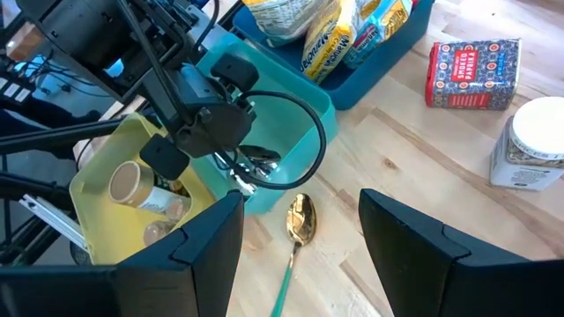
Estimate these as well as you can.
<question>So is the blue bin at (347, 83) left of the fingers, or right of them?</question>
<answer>right</answer>
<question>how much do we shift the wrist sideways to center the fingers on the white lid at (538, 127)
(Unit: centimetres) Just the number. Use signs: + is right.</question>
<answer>17.4</answer>
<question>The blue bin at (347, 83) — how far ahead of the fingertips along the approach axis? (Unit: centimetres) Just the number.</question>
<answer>25.3</answer>
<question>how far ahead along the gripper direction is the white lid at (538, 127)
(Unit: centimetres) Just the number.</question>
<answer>10.3</answer>
